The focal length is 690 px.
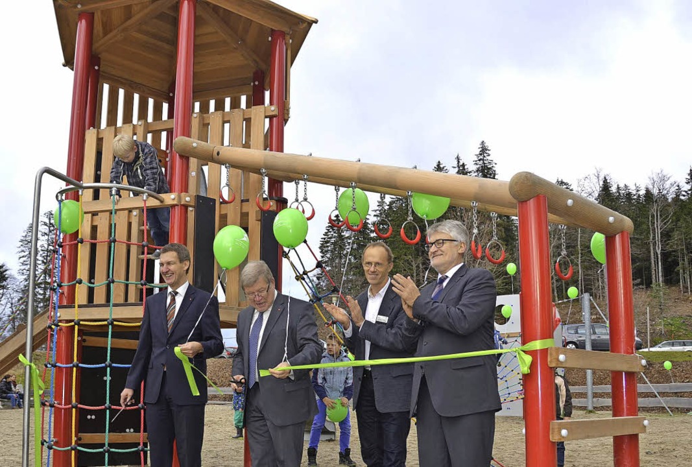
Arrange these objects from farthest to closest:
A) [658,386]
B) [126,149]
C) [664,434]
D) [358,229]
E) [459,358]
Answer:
1. [658,386]
2. [664,434]
3. [126,149]
4. [358,229]
5. [459,358]

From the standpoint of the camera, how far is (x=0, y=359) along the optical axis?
6.93m

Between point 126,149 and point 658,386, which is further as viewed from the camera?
point 658,386

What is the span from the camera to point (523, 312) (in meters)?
3.36

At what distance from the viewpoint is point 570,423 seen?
3.21m

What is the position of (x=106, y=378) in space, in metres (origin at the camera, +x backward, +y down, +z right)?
(-7.13, 1.51, -2.49)

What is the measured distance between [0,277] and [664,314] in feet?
134

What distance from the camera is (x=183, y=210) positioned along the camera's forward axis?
610 centimetres

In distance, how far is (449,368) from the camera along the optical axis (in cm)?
346

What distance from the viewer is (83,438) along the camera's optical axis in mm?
6922

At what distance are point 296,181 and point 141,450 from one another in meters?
2.51

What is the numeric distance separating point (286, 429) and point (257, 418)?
23cm

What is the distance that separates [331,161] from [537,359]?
7.63ft

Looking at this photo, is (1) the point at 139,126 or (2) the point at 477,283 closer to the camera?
(2) the point at 477,283

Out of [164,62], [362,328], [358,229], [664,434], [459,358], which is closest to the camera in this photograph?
[459,358]

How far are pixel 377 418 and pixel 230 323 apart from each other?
2896mm

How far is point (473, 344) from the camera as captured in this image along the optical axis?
3.57 meters

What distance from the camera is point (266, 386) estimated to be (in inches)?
165

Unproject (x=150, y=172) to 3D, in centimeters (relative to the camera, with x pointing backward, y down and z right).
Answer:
(-630, -56, -180)

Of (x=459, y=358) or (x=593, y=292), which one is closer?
(x=459, y=358)

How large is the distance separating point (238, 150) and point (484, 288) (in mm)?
2884

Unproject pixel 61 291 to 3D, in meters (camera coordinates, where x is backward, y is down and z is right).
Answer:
(-6.40, 0.54, -2.65)

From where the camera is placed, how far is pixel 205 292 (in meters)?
4.84
